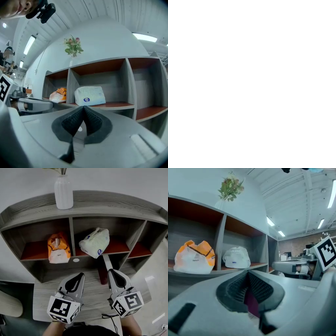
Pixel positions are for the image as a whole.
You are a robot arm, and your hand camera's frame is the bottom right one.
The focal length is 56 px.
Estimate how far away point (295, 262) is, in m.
0.113
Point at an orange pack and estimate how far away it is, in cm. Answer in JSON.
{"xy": [195, 257], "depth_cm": 11.5}
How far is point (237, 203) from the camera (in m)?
0.416
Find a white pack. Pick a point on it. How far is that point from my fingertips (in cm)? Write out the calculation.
Where the fingertips would meet: at (249, 269), depth ≈ 11.0 cm
White pack: at (236, 258), depth ≈ 20.4 cm
Ahead = object depth - fingertip depth = 20.4 - 11.0 = 9.4 cm
Right of the fingertips ≈ -4.2 cm
Down from the fingertips ≈ 0.0 cm
Distance = √(ahead² + right² + down²) = √(9.4² + (-4.2)² + 0.0²) = 10.3 cm
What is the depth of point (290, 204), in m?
1.508
